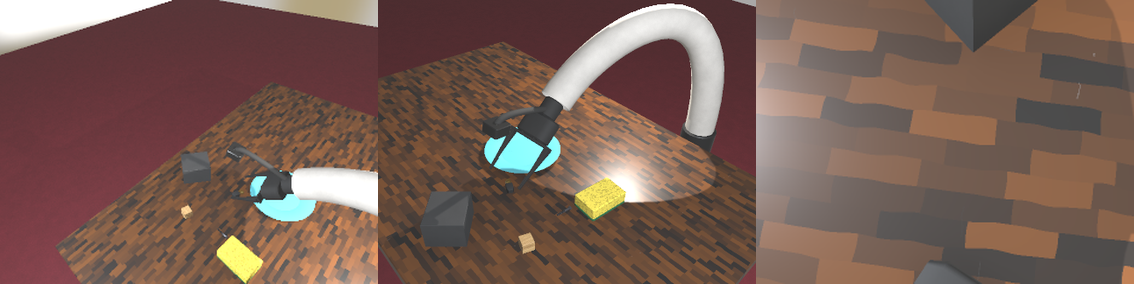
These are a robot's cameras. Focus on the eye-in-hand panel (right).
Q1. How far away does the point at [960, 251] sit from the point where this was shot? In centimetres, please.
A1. 15.4 cm

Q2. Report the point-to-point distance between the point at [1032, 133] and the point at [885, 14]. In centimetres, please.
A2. 8.0 cm

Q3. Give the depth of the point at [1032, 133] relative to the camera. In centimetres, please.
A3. 16.3 cm

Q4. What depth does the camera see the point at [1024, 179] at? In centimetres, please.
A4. 15.9 cm

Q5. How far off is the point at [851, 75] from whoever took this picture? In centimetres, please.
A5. 17.4 cm

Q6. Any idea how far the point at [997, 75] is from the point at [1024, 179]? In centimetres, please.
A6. 4.5 cm

